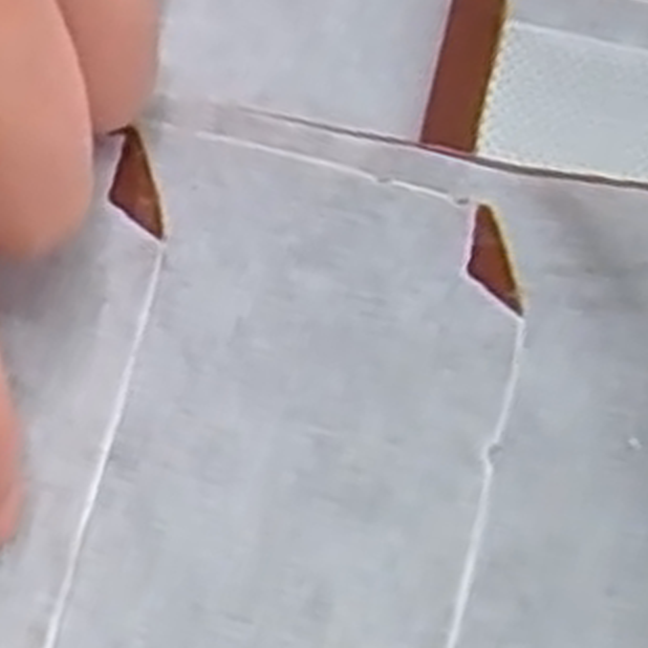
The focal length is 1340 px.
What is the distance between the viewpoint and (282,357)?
19.7cm

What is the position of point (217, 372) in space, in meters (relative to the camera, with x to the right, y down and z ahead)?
(-0.016, 0.007, 0.197)

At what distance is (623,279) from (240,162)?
2.30 inches

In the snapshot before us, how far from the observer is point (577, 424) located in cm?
19.7

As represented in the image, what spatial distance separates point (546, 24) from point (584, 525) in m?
0.075

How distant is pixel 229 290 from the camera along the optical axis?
198mm

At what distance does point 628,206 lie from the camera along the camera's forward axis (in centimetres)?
20.0

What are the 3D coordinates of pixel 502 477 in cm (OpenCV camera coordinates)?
(2.5, 2.2, 19.5)

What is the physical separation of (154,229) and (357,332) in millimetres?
34

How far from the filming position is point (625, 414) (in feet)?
0.643

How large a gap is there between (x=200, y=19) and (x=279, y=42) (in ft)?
0.042

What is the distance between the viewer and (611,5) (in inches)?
8.17

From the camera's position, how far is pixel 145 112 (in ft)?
0.651

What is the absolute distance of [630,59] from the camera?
205 mm

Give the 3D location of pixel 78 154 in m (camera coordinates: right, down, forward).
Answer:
(-0.032, -0.022, 0.170)

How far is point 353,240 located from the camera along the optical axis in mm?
198
